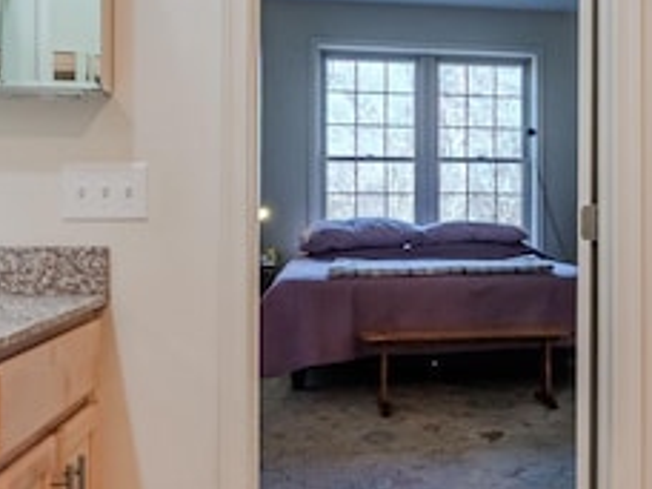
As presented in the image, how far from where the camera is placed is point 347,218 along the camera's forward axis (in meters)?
6.35

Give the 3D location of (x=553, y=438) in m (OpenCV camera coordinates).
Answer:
(1.02, 0.86, 3.56)

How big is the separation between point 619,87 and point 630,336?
56 centimetres

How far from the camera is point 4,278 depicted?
1.81 meters

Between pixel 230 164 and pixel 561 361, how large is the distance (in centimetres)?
356

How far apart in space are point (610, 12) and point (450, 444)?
2.23m

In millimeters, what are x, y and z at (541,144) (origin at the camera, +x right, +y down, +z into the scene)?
(1787, -813, 6592)

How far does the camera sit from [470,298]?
14.3ft

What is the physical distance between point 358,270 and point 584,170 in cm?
255

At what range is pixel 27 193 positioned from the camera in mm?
1830

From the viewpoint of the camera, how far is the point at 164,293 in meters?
1.82

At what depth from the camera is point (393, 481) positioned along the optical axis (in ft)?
10.3

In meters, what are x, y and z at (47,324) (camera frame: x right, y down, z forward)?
(-0.44, 0.13, 1.46)

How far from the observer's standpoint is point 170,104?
1812 mm

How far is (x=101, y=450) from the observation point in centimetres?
181

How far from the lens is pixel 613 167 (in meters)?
1.81

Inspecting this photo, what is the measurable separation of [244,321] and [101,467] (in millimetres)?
410

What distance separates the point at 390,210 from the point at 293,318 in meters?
2.42
